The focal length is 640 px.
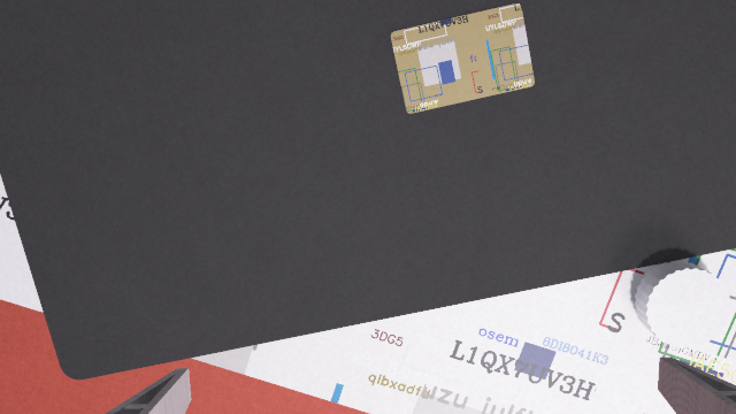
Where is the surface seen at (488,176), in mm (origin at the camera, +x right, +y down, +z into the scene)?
(81, -21, 431)

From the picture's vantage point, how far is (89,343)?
0.455m

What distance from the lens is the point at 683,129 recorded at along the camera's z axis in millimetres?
424

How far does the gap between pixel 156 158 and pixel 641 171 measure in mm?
325

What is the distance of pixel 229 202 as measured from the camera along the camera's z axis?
0.437 meters

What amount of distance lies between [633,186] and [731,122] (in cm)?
7.5

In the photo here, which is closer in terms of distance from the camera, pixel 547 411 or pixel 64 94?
pixel 64 94

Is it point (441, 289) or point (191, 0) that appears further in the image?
point (441, 289)

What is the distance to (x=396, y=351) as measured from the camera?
454 mm

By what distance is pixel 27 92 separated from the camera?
0.426 m

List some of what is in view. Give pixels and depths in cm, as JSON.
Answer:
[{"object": "card", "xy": [462, 58], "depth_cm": 41.8}, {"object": "cap", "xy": [682, 304], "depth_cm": 42.4}]

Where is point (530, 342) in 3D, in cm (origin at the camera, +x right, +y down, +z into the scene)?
(11.5, 9.5, 45.1)

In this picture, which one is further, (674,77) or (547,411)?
(547,411)

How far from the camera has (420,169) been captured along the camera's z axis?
43.1 cm

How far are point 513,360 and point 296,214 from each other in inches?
7.27

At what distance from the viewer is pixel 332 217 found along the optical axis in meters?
0.438

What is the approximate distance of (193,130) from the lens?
42.9cm
